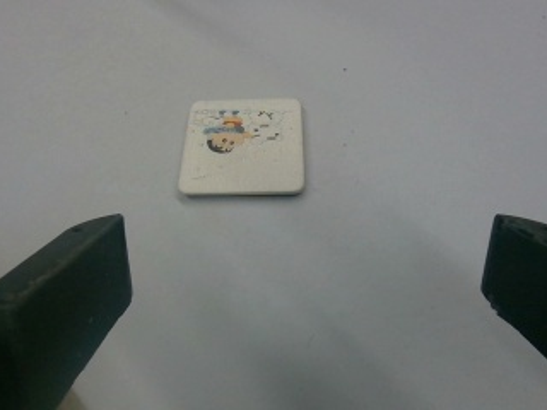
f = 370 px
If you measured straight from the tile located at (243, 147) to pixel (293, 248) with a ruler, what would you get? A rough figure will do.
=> 0.06 m
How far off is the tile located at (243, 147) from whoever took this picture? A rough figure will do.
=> 0.18 m
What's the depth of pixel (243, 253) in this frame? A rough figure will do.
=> 0.16 m
